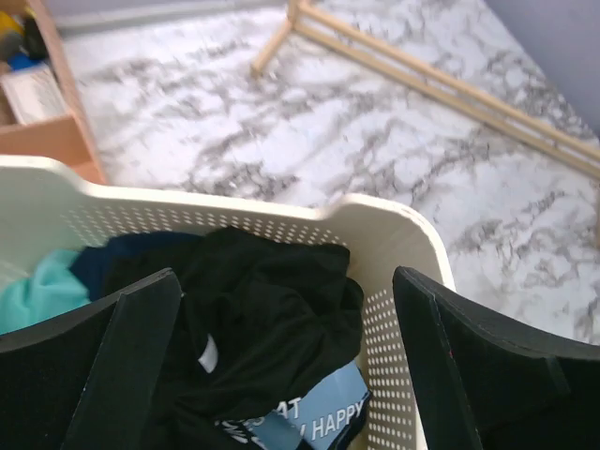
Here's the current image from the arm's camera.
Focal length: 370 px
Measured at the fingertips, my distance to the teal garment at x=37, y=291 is 26.6 centimeters.
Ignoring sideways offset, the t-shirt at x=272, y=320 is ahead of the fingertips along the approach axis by 3.4 centimeters.
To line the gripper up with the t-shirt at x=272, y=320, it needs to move 1.4 centimeters left.
